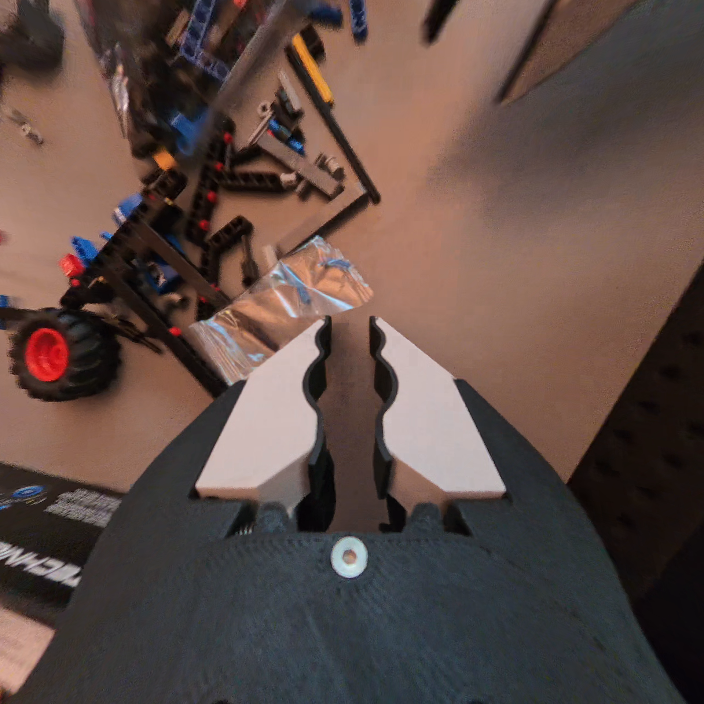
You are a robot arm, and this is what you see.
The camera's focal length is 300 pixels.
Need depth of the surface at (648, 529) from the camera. 160 millimetres
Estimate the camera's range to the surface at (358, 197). 148 millimetres
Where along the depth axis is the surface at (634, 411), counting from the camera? 160 millimetres
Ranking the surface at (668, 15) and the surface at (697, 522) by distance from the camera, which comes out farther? the surface at (697, 522)
